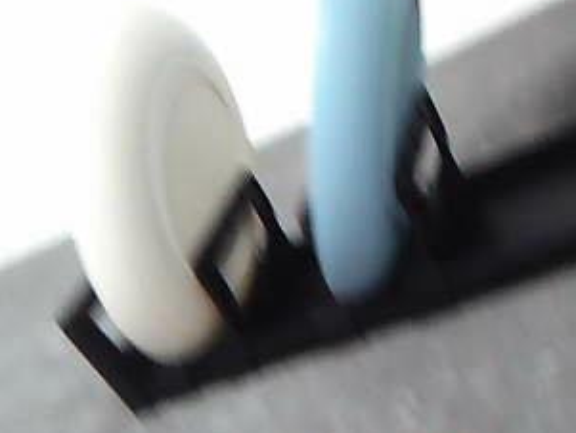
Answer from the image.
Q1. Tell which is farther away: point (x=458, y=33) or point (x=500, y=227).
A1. Point (x=458, y=33)

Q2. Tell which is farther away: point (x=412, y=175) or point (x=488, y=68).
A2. Point (x=488, y=68)

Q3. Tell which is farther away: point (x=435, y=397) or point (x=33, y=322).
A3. Point (x=33, y=322)

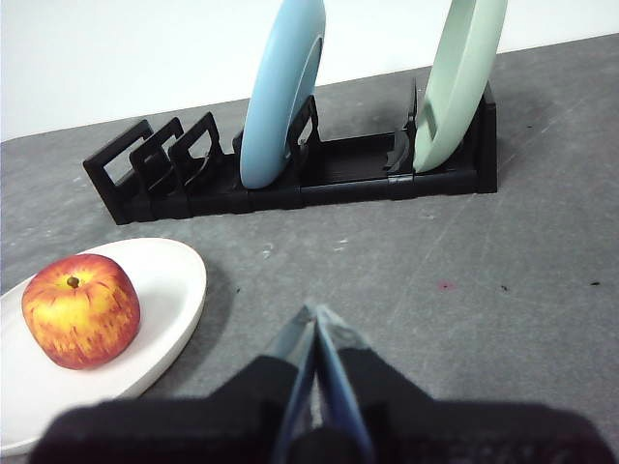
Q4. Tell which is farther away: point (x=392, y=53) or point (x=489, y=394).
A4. Point (x=392, y=53)

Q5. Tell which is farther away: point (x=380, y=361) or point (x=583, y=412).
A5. Point (x=583, y=412)

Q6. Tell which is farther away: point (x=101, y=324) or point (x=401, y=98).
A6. Point (x=401, y=98)

